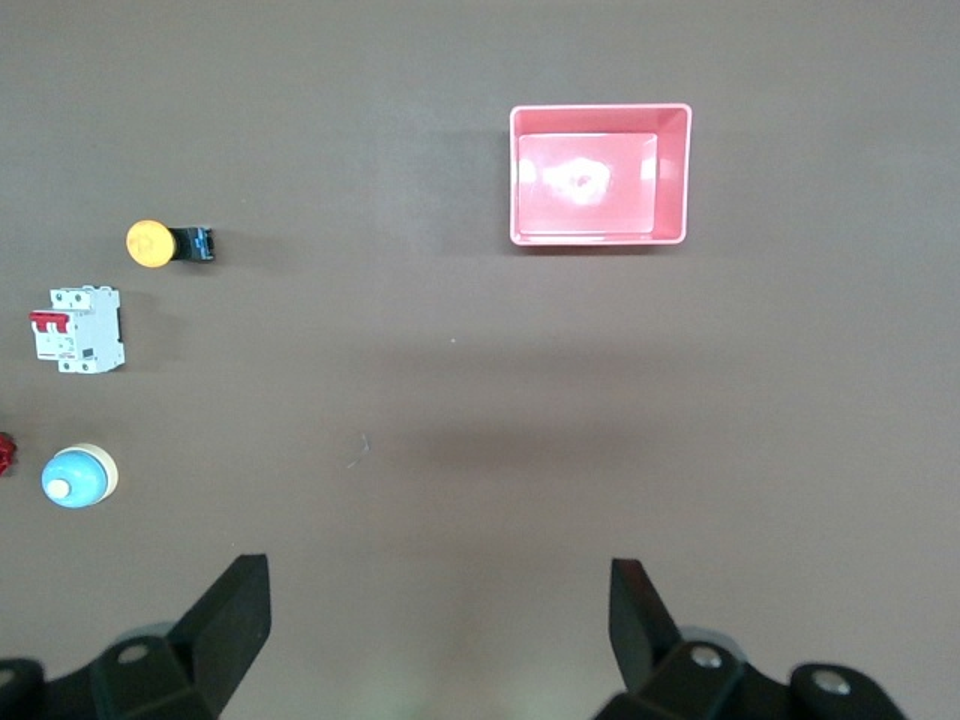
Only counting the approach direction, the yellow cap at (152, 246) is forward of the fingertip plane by 13.0 inches.
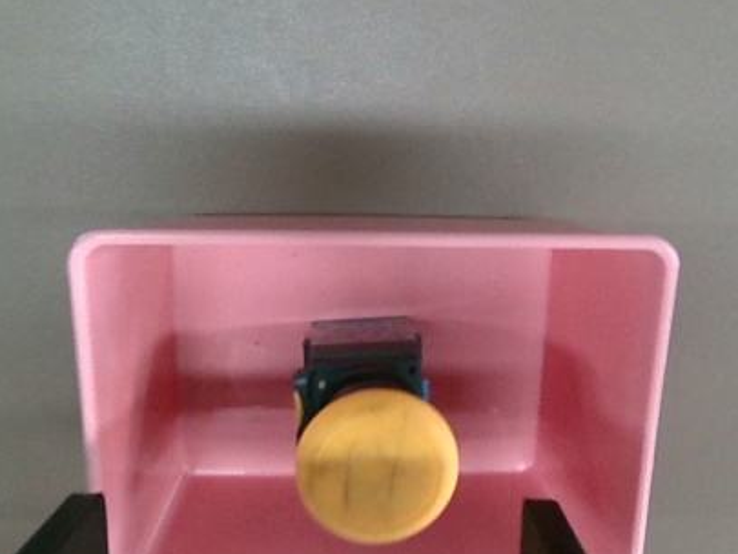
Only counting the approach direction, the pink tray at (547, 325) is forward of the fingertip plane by 3.3 inches.
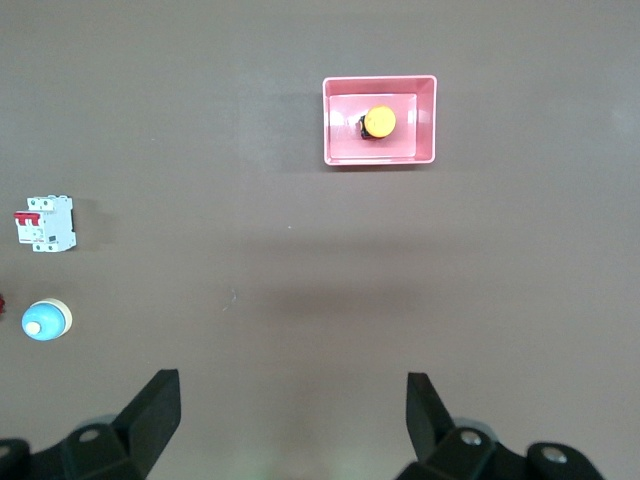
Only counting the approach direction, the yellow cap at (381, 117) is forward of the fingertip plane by 13.4 inches.
